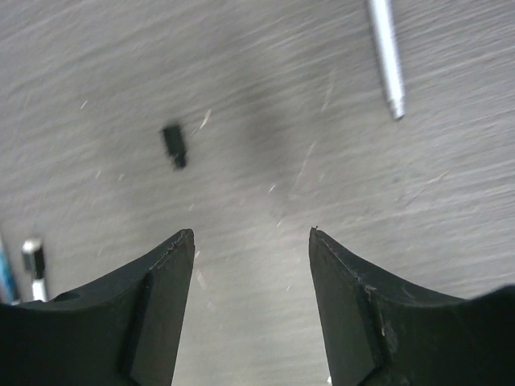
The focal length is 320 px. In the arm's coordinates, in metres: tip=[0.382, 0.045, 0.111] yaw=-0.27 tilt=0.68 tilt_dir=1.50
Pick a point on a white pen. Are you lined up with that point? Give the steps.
White pen: at (390, 63)
Going straight down, the gripper lands at: (271, 193)
Gap right in the picture ≈ 0.079 m
Gap up in the picture ≈ 0.090 m
Picture right, in the arm's axes = (cos(yaw), sin(yaw)) = (cos(-0.27), sin(-0.27)) = (0.964, -0.267)
Picture up, in the arm's axes = (-sin(yaw), cos(yaw)) = (0.267, 0.964)
Move = gap right × picture right + gap up × picture up = 0.079 × (0.964, -0.267) + 0.090 × (0.267, 0.964) = (0.100, 0.066) m
Target = tip + move = (0.382, 0.045) + (0.100, 0.066) = (0.482, 0.111) m
Distance to move = √(0.100² + 0.066²) = 0.120 m
Lined up (within 0.02 m)? 0.120 ≥ 0.02, so no
